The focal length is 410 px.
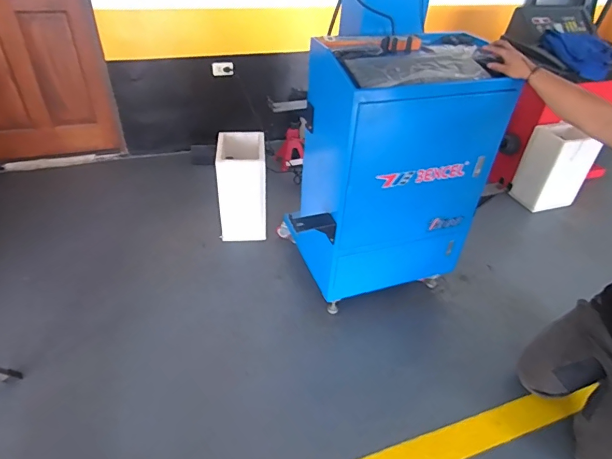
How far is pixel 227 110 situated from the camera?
8.948ft

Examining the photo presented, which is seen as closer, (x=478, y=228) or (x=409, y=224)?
(x=409, y=224)

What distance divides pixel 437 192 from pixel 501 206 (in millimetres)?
1332

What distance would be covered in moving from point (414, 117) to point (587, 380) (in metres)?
1.071

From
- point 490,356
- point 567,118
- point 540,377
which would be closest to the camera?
point 567,118

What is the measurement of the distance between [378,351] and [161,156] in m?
1.897

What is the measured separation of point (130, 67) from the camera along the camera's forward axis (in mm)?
2466

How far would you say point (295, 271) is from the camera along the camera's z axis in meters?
1.933

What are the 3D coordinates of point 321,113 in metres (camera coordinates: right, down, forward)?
(0.051, -0.389, 1.393)

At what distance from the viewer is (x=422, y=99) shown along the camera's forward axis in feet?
4.049

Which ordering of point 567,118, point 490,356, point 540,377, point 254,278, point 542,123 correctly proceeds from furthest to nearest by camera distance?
1. point 542,123
2. point 254,278
3. point 490,356
4. point 540,377
5. point 567,118

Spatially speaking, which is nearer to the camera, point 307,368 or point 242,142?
point 307,368

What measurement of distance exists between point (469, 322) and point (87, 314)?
62.56 inches

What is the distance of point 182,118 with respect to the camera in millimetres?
2710

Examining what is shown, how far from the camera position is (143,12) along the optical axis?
2329 mm

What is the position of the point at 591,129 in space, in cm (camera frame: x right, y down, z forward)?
(81.5, -28.5, 118.1)

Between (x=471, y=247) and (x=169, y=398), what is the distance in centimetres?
163.3

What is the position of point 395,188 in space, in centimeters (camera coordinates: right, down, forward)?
(30.5, -13.8, 140.9)

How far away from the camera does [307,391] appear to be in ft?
4.938

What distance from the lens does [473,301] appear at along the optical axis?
6.102 ft

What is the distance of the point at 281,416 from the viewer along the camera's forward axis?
4.583 ft

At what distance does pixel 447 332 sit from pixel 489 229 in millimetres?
966

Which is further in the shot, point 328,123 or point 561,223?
point 561,223
